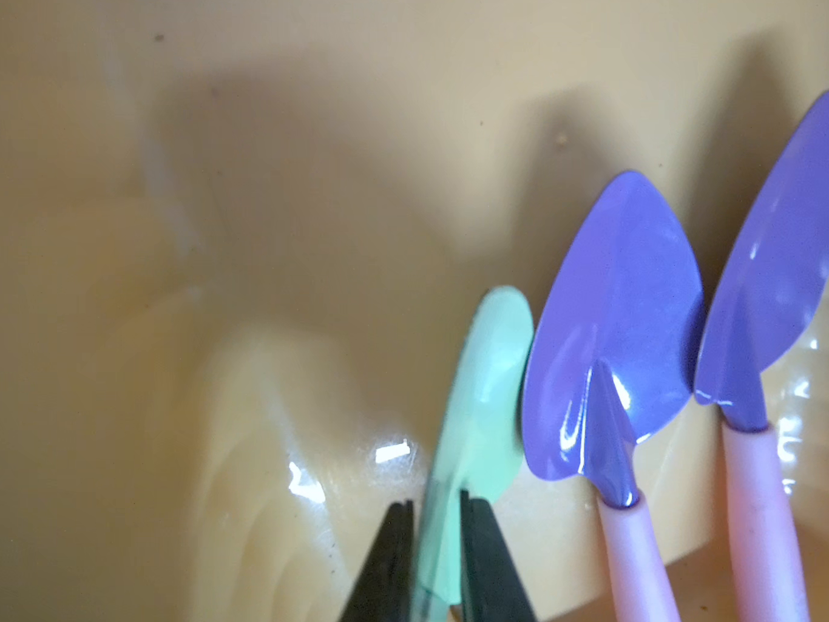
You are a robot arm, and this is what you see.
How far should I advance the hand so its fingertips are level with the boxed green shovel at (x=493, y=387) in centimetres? 2.9 cm
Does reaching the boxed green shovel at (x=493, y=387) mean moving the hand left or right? right
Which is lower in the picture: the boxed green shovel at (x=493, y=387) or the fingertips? the fingertips
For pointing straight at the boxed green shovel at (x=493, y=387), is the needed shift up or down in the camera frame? up
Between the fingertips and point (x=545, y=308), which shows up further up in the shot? point (x=545, y=308)
